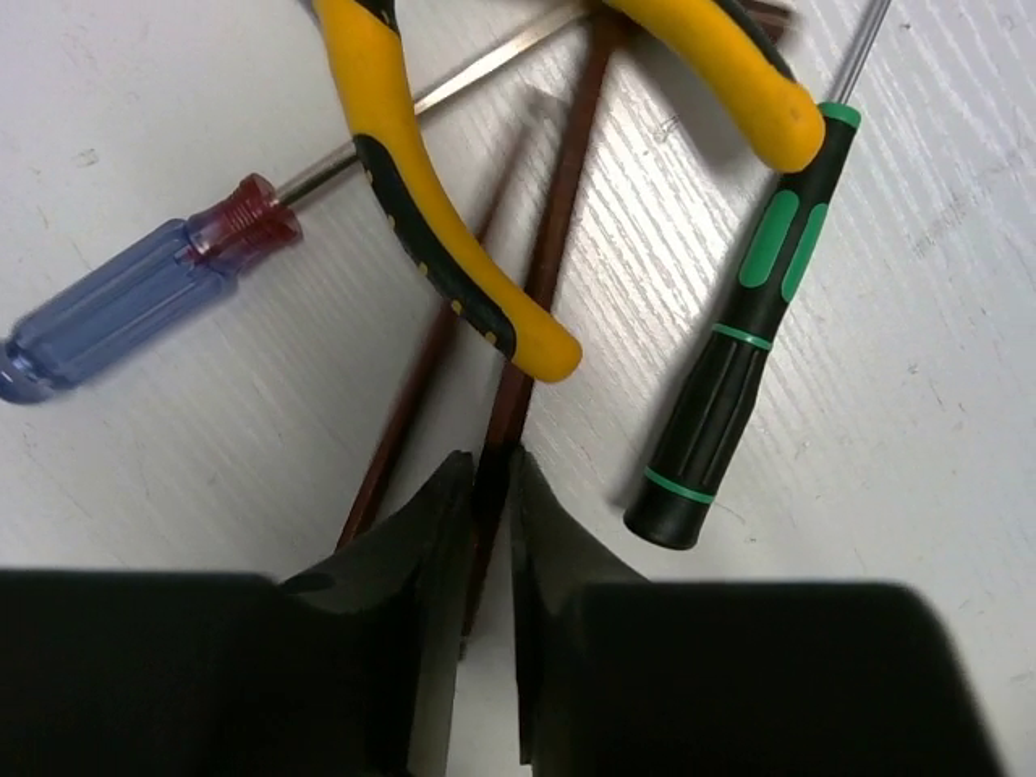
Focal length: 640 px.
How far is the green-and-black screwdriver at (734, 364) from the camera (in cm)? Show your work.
True size ≈ 9.8 cm
Edges: (654, 543), (850, 108)
Apparent size = √((850 − 654)² + (543 − 108)²) = 477 px
Depth = focal length × true size / apparent size = 640 × 9.8 / 477 = 13.1 cm
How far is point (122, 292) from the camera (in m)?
0.131
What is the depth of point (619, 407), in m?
0.148
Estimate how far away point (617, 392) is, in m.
0.147
